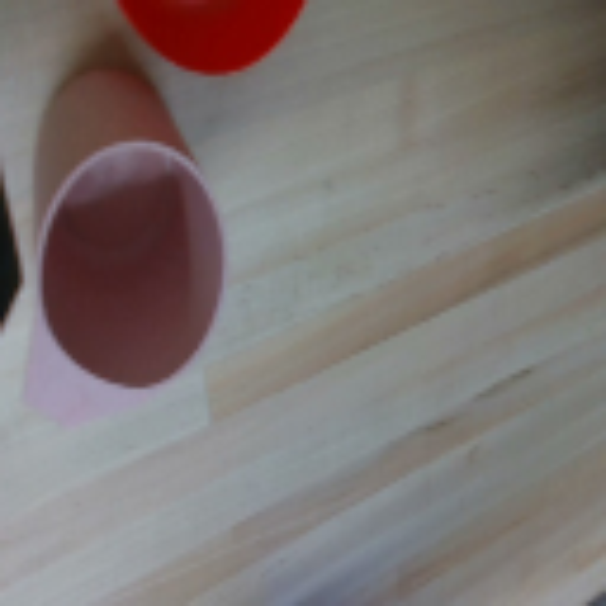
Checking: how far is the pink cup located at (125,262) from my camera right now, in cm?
Roughly 34 cm.
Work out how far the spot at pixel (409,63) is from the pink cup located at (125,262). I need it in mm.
Roughly 197 mm.
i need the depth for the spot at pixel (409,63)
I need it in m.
Roughly 0.37 m.
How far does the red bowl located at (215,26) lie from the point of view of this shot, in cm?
Roughly 31 cm.
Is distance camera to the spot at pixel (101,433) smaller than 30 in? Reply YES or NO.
YES.
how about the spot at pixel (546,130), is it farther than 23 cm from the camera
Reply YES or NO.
YES.
